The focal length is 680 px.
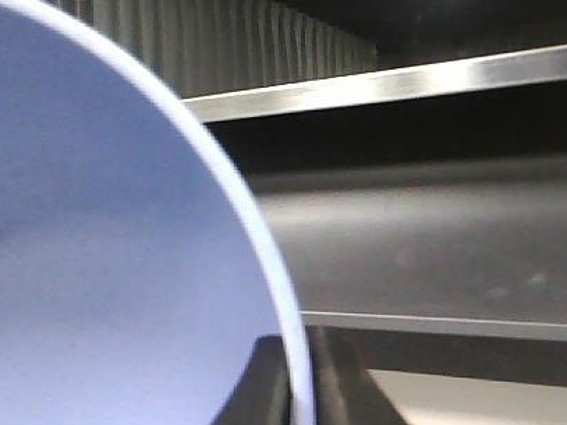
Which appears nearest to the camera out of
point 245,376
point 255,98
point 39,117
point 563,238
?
point 245,376

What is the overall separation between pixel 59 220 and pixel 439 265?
0.686 ft

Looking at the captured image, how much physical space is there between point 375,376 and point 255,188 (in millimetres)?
128

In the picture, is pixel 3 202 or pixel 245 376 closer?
pixel 245 376

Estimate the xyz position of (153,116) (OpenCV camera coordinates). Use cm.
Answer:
(-2.4, -1.8, 12.7)

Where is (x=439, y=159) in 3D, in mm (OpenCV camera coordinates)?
(77, -26, 334)

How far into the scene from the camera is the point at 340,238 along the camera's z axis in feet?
1.16

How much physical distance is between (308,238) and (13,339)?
222 mm

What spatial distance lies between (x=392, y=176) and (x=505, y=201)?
0.196 feet

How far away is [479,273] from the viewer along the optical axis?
308mm

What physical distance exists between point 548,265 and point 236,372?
0.656 feet

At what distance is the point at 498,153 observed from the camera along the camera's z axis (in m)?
0.32

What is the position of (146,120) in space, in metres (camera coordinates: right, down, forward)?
(-0.026, -0.017, 0.129)

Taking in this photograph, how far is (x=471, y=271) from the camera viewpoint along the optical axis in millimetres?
310

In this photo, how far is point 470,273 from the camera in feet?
1.02

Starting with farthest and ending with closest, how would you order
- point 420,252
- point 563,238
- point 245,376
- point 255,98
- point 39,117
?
1. point 255,98
2. point 420,252
3. point 563,238
4. point 39,117
5. point 245,376

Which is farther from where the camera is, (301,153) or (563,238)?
(301,153)

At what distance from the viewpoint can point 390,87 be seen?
1.064 feet

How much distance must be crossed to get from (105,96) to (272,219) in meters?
0.26

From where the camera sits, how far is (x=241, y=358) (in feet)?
0.44

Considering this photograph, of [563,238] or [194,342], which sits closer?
[194,342]

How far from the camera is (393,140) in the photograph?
0.35 metres

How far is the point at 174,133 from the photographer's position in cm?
12.7
